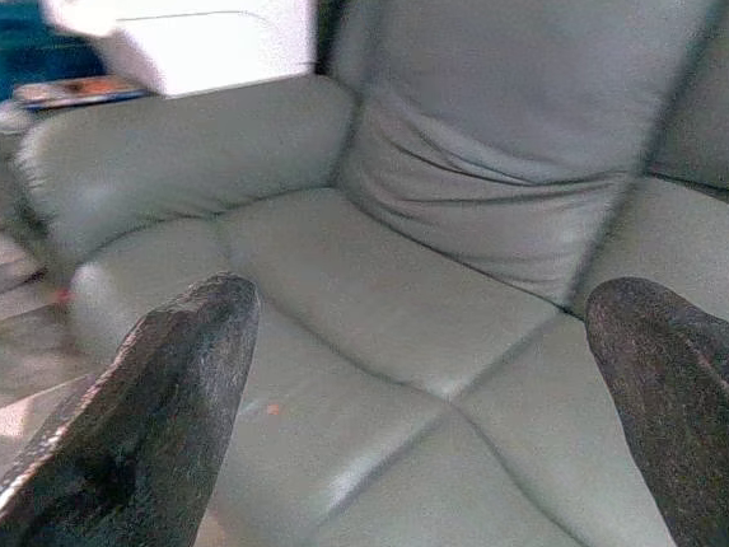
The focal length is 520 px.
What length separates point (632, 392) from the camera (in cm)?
8.5

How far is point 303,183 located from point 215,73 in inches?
10.18

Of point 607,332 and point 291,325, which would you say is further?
point 291,325

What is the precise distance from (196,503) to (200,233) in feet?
2.698

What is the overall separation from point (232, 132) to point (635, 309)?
91.1cm

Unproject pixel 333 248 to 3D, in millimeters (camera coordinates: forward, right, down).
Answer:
(855, -50, -41)

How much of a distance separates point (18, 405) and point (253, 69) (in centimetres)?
86.5

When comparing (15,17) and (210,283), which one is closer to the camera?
(210,283)

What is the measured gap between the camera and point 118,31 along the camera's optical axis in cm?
85.1

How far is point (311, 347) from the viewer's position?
673 mm

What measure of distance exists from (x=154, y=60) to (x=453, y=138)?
529mm

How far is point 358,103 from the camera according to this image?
3.414 ft

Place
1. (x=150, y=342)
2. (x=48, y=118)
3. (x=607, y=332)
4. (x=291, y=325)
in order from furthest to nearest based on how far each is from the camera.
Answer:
(x=48, y=118) → (x=291, y=325) → (x=607, y=332) → (x=150, y=342)

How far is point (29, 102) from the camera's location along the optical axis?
89.8cm

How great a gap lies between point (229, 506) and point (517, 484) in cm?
31.7

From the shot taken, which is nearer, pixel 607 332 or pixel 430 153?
pixel 607 332

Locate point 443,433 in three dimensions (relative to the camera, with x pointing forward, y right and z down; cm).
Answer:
(58.6, 8.9, 18.1)

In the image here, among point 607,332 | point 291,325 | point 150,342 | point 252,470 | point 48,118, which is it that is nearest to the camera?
point 150,342

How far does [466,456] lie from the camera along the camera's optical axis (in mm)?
568

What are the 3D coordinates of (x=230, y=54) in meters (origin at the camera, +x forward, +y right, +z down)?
(0.970, -0.250, -0.411)

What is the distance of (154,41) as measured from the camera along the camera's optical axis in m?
0.879

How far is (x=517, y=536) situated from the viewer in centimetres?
50.5

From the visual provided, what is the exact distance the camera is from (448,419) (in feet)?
1.973
